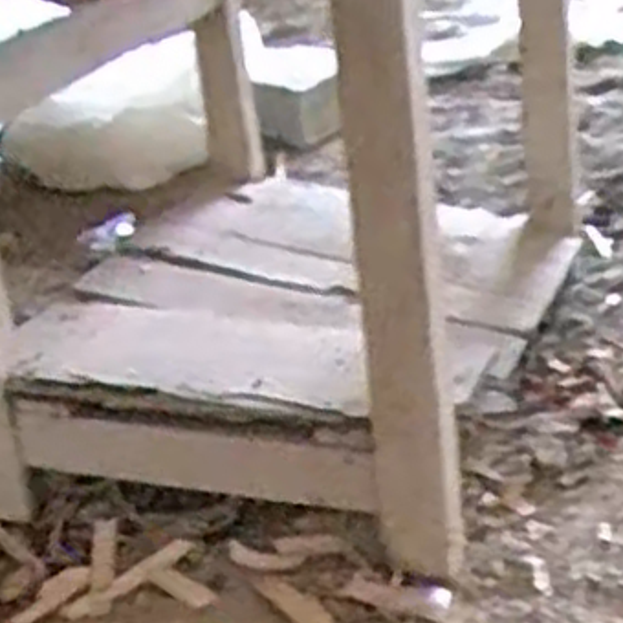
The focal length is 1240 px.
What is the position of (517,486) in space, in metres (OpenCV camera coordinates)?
(0.180, 0.152, 1.095)

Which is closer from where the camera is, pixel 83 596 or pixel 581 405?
pixel 83 596

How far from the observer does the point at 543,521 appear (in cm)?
105.2

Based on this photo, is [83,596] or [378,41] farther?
[83,596]

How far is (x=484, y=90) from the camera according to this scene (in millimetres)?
2228

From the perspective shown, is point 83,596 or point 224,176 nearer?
point 83,596

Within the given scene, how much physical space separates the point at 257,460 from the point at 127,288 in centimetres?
31.8

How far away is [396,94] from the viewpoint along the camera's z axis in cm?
83.2

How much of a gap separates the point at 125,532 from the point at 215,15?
2.065 ft

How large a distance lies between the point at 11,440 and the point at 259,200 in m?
0.459

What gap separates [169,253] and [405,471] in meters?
0.468

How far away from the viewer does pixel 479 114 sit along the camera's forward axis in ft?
7.032

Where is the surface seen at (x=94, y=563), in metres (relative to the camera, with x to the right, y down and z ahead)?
(-0.184, 0.213, 1.075)

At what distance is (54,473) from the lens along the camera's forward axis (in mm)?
1148

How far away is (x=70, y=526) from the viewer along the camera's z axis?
111.5 cm

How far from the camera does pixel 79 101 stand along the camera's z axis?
1.910m

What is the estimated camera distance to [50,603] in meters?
1.051

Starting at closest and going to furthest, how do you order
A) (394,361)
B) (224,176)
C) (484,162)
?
(394,361)
(224,176)
(484,162)

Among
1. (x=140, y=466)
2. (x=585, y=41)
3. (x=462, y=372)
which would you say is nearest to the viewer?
(x=462, y=372)

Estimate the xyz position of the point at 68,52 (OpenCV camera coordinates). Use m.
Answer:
(-0.231, -0.247, 1.176)

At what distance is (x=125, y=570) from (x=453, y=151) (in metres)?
1.060

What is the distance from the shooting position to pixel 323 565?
1.030 m

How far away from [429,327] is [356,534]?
232 mm
